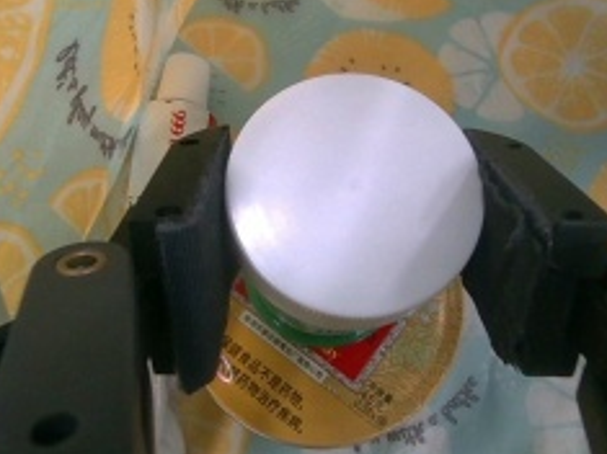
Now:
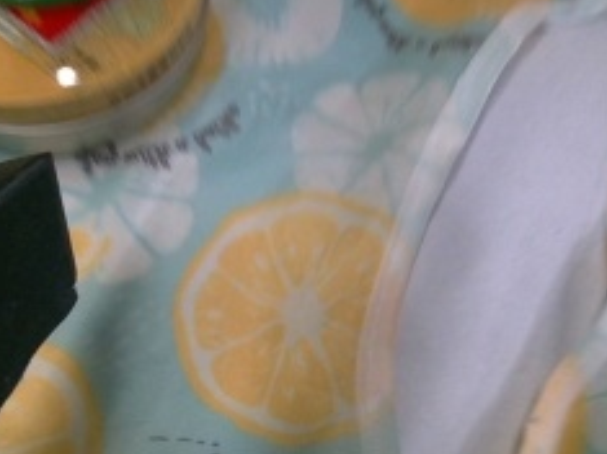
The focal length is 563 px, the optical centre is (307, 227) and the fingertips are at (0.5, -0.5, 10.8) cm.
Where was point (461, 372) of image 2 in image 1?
out of view
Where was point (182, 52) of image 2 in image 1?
[443, 360]
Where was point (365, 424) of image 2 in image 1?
out of view
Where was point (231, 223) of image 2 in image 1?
out of view
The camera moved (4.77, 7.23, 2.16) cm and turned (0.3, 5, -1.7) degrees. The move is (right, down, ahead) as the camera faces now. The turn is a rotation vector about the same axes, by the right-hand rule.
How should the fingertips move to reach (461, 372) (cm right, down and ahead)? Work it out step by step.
In image 1: out of view, so can't triangulate
Depth ~ 12.2 cm
Right of the camera = (x - centre x) * depth / focal length = (461 - 307) * 12.2 / 563 = 3.3 cm
Down from the camera = (y - centre y) * depth / focal length = (372 - 227) * 12.2 / 563 = 3.1 cm
From the fingertips = (right, down, depth) - fingertips = (3.3, 3.1, 12.2) - (0.5, -0.5, 10.8) = (2.8, 3.6, 1.4) cm
Is that point where the fingertips would close? no
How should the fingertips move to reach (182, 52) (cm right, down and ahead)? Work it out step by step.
In image 1: (443, 360)
Lens distortion: small
With the camera's turn undone = (443, 360) rotated by (-0.3, -5, 1.7) degrees = (388, 364)
Parallax in y = 364 - 52 = 312 px
Pixels from centre = 364 - 227 = 137 px
Depth = (focal length * move down - pixels from centre * move ahead) / parallax = (563 * 7.23 - 137 * 2.16) / 312 = (4070.49 - 295.92) / 312 = 3774.57 / 312 = 12.1 cm
Right of the camera = (x - centre x) * depth / focal length = (182 - 307) * 12.1 / 563 = -2.7 cm
Down from the camera = (y - centre y) * depth / focal length = (52 - 227) * 12.1 / 563 = -3.8 cm
From the fingertips = (right, down, depth) - fingertips = (-2.7, -3.8, 12.1) - (0.5, -0.5, 10.8) = (-3.2, -3.3, 1.3) cm
Is that point where the fingertips would close? no
